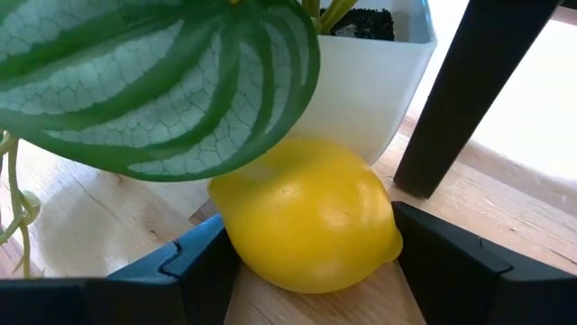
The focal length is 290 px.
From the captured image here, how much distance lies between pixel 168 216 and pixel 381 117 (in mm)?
85

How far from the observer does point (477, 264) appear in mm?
63

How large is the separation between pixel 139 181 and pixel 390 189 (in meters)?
0.10

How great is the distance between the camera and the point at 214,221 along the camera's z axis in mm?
86

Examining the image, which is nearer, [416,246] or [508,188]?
[416,246]

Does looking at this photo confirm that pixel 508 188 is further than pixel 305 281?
Yes

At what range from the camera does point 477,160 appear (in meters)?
0.12

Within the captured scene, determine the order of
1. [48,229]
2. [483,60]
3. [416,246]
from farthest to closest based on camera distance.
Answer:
[48,229] > [416,246] > [483,60]

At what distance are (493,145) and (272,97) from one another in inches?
4.50

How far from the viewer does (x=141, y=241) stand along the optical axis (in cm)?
10.5

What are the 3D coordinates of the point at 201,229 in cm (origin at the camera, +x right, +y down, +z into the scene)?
(-2.5, 1.9, 8.0)

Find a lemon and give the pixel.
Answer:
(306,217)

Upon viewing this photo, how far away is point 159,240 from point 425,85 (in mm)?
142

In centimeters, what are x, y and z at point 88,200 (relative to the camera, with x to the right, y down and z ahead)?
(-8.2, 1.5, 11.5)

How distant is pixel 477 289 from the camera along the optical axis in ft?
0.21

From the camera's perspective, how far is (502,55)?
63 mm

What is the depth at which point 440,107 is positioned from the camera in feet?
0.26

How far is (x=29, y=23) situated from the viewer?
0.05 metres
